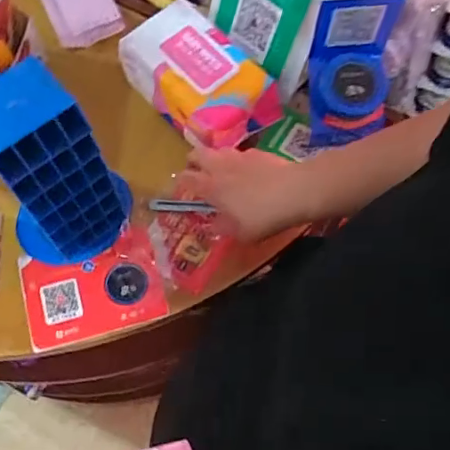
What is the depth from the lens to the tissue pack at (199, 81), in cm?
63.5
